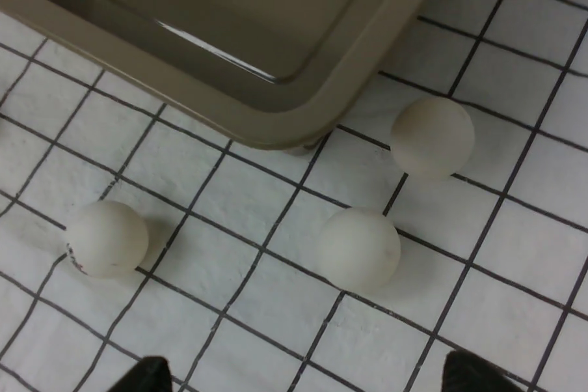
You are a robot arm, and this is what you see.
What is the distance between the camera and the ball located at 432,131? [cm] Somewhere near 28.3 centimeters.
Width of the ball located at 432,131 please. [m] 0.040 meters wide.
